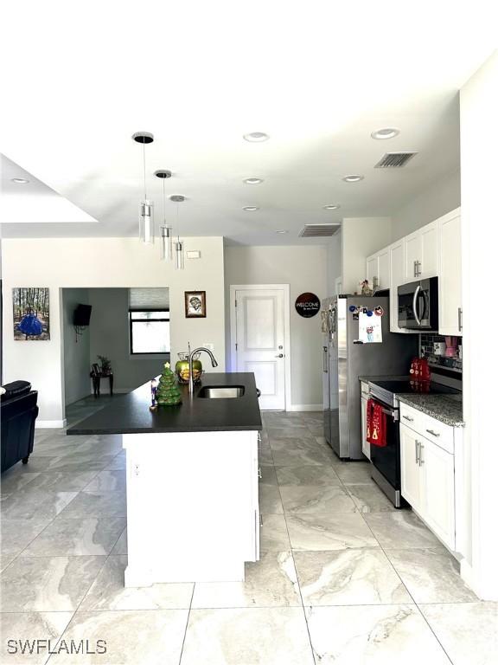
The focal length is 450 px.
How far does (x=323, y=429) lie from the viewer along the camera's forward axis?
550cm

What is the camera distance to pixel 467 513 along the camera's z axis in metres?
2.35

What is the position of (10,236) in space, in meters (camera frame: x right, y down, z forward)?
(-3.12, -1.25, 5.87)

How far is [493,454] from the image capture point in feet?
7.16

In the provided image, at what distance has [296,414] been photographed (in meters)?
6.81

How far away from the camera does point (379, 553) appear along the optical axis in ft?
8.81

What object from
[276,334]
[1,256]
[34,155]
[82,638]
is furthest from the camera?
[276,334]

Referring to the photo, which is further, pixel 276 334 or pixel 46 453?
pixel 276 334

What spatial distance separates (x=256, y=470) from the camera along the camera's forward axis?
2.53 meters

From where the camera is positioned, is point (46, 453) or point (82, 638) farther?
point (46, 453)

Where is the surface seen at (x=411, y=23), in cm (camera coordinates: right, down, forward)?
(67, -127, 185)

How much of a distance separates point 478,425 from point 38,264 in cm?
571

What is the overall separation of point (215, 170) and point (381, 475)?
9.21 feet

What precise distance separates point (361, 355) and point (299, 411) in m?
2.78

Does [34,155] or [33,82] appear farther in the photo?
[34,155]

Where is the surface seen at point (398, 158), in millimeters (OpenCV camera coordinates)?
(1116, -1297, 3352)

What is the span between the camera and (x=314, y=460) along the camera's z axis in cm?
455

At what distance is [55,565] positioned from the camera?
2617 mm

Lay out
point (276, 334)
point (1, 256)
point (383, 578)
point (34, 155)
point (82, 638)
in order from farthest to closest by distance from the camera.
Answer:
point (276, 334) > point (1, 256) > point (34, 155) > point (383, 578) > point (82, 638)

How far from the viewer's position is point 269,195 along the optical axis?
420 cm

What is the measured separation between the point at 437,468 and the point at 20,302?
556 cm

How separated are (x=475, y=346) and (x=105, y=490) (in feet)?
10.2

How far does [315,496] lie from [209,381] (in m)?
1.39
